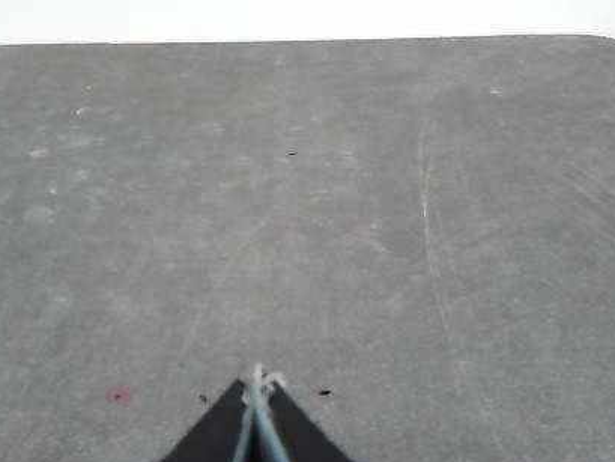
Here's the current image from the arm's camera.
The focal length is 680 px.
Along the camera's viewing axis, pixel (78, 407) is 28.2 cm out.
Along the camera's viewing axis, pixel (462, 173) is 47.7 cm out.
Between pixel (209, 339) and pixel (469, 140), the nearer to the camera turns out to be pixel (209, 339).
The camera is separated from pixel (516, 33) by 76.3 cm.
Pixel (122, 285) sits 35.7 cm from the camera.
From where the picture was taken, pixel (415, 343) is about 32.5 cm away.
